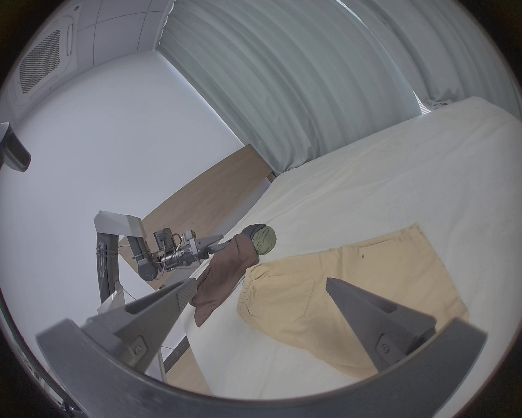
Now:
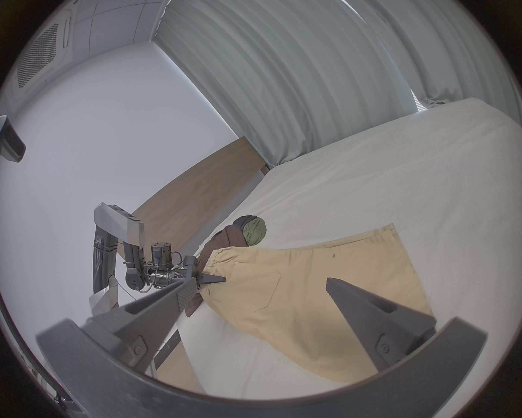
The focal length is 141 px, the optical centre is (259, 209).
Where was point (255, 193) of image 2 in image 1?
[263, 201]
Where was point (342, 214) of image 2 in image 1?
[353, 222]
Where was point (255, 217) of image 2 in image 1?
[264, 226]
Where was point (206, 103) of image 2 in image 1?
[211, 112]
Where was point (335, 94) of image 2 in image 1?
[339, 99]
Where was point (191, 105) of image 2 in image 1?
[197, 114]
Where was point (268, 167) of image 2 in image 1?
[275, 174]
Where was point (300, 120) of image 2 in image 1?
[305, 127]
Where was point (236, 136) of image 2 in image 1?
[242, 144]
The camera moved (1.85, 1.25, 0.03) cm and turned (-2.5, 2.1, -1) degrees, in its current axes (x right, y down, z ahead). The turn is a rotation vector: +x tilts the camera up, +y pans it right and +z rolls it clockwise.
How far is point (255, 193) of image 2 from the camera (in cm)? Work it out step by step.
In image 1: (263, 201)
Lens distortion: small
Without the rotation = (263, 201) rotated by (2.5, -2.1, 1) degrees = (258, 195)
Parallax in x = 258 - 255 = 3 px, too small to triangulate
Estimated depth ≈ 111.6 cm
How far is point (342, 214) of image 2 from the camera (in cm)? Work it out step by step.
In image 1: (353, 222)
Lens distortion: too large to triangulate
Estimated depth ≈ 37.5 cm
